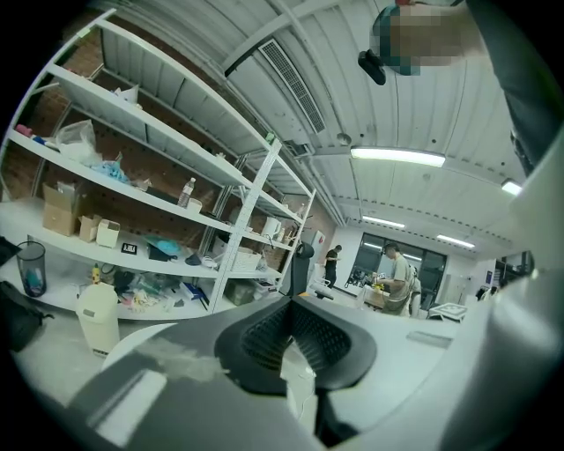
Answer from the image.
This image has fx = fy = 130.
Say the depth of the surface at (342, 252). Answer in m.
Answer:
About 4.924 m.
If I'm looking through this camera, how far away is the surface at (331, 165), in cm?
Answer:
Approximately 253.7 cm.
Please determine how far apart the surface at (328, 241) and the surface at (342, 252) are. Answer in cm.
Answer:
Around 73.1 cm.
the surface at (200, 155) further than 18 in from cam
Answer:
yes
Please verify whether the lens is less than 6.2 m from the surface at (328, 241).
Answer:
yes
